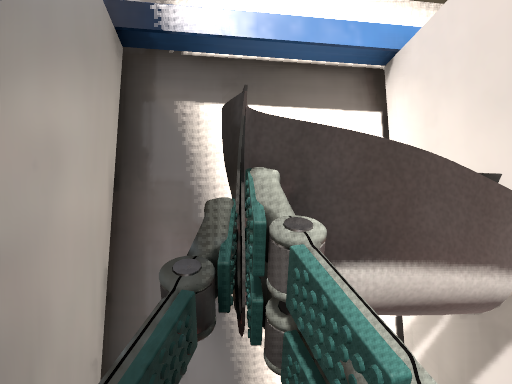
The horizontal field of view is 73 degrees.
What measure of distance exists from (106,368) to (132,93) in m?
0.302

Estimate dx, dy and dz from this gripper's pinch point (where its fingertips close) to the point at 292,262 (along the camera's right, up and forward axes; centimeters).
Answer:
(1.4, 0.0, -4.9)

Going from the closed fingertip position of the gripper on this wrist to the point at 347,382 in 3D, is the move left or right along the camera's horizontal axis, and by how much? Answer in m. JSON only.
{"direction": "right", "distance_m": 0.021}

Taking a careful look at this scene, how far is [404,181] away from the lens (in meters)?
0.177

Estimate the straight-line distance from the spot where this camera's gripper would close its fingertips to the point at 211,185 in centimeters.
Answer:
27.4

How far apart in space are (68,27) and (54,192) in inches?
4.55

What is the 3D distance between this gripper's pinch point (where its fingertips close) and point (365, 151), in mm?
85

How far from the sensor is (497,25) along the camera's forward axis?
0.842ft

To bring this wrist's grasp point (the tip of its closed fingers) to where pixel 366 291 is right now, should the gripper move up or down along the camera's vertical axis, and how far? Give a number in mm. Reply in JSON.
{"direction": "down", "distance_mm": 35}

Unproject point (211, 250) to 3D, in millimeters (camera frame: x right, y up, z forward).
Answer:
(-13, -17, 102)

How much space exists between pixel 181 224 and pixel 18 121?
224 millimetres

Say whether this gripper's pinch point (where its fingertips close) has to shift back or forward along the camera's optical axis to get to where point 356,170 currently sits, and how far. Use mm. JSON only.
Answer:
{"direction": "forward", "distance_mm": 46}

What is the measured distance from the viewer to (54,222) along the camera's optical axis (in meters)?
0.222

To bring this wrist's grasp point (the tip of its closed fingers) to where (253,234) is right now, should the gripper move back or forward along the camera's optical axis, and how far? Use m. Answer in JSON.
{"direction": "back", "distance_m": 0.036}

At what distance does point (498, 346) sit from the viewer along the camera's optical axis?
250 millimetres

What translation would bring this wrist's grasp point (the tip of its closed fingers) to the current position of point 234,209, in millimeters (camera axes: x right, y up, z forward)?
(-3, 10, 1)

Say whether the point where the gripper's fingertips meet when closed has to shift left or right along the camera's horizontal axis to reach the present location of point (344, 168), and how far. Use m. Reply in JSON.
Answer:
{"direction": "right", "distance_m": 0.051}

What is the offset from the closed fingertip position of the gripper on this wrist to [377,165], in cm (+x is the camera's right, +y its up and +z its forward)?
(6.8, 3.0, 4.7)

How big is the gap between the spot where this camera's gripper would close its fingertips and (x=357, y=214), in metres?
0.075

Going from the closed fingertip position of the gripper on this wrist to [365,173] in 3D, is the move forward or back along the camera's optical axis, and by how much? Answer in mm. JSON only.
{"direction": "forward", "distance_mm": 47}
